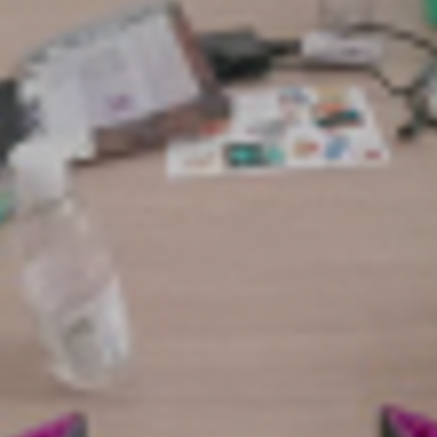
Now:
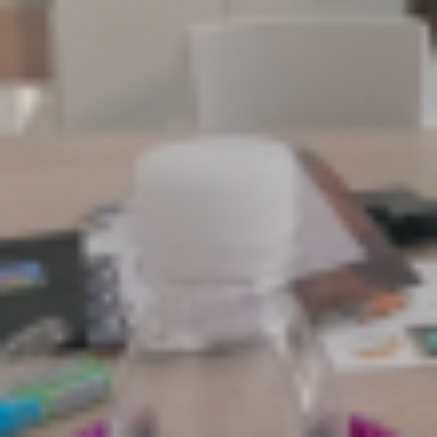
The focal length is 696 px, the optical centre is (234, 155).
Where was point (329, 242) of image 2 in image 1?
[176, 84]
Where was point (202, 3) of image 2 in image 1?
out of view
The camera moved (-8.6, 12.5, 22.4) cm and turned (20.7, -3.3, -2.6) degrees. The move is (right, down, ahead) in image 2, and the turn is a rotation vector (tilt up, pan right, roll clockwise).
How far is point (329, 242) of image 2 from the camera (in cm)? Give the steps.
Match in image 1: (176, 84)
Lens distortion: small
Corrected for the turn = (176, 84) rotated by (-20.7, 3.3, 2.6) degrees = (213, 338)
Disparity in x = 213 - 329 = -116 px
Pixels from centre = 213 - 234 = -21 px
Depth = (focal length * move right - pixels from centre * move ahead) / disparity = (696 * (-8.6) - (-21) * 22.4) / (-116) = (-5985.6 - (-470.4)) / (-116) = -5515.2 / (-116) = 47.5 cm
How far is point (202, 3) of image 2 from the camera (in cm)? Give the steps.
Match in image 1: out of view, so can't triangulate
Estimated depth ~ 291.5 cm
